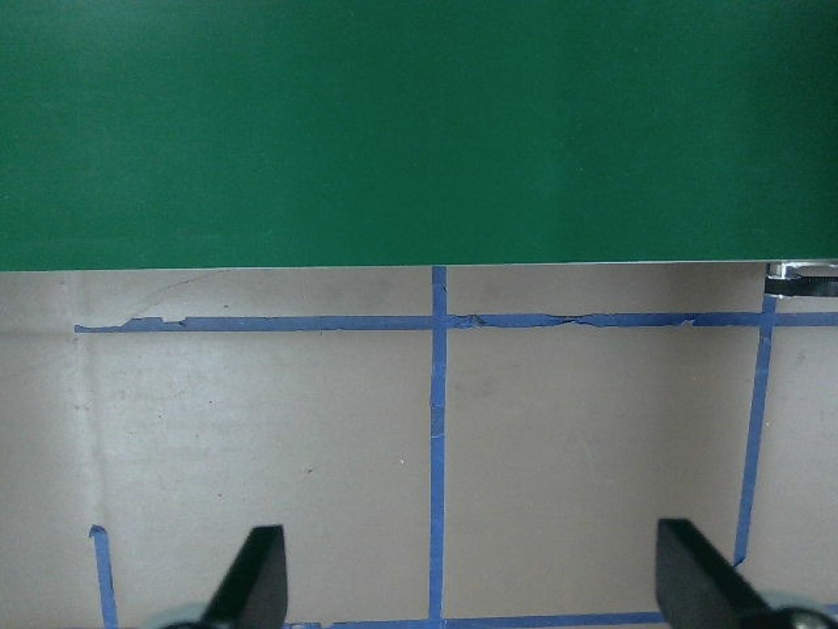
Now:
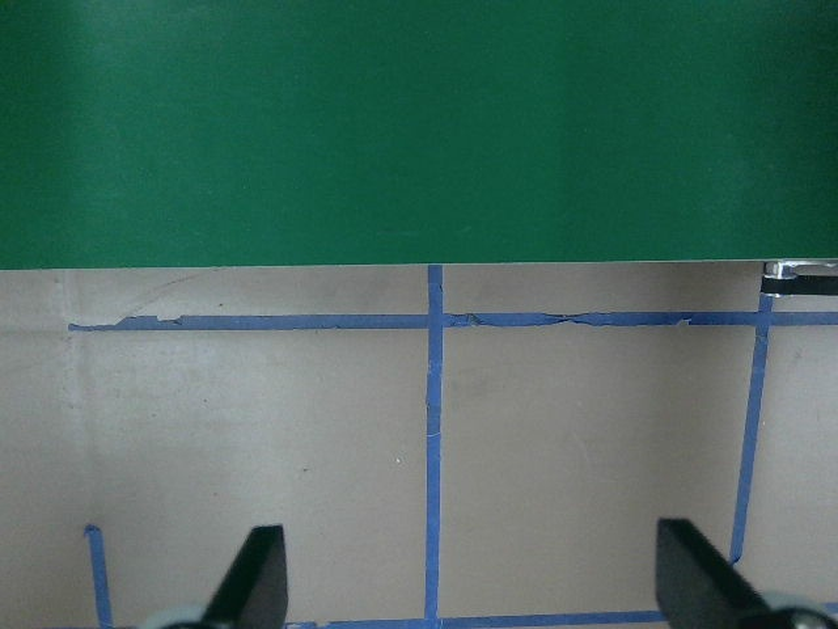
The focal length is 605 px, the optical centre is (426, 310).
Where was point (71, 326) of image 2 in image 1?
[77, 328]
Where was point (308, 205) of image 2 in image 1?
[313, 206]
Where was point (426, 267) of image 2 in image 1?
[430, 269]
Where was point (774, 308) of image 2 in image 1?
[777, 309]
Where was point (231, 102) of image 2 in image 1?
[236, 105]
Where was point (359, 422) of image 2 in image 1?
[363, 423]
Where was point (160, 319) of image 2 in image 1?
[165, 320]
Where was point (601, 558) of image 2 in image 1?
[605, 560]
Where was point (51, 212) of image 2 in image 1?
[58, 215]
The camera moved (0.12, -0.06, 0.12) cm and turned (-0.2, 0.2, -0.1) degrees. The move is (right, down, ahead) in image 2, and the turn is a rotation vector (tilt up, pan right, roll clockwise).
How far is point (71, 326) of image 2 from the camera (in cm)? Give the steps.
Match in image 1: (77, 328)
Lens distortion: small
With the camera's turn undone = (77, 328) rotated by (0.2, -0.2, 0.1) degrees = (74, 325)
Parallax in x = 74 - 71 = 3 px, too small to triangulate
Depth by eye ≈ 40.8 cm
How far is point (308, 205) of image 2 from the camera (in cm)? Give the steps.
Match in image 1: (313, 206)
Lens distortion: small
With the camera's turn undone = (313, 206) rotated by (0.2, -0.2, 0.1) degrees = (311, 204)
Parallax in x = 311 - 308 = 3 px, too small to triangulate
Depth by eye ≈ 33.3 cm
